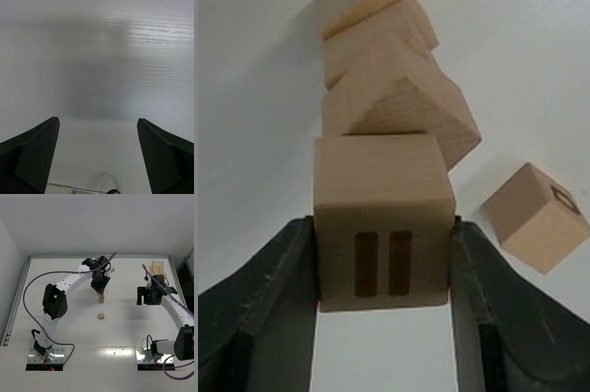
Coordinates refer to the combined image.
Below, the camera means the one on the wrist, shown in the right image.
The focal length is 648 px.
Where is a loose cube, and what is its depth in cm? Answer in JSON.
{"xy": [536, 217], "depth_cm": 26.4}
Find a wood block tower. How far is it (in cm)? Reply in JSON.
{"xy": [384, 61], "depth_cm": 16.4}
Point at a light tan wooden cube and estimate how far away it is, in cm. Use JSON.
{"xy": [384, 229], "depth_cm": 13.7}
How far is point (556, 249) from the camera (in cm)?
27.5
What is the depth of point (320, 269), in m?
0.14
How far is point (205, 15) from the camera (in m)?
0.23
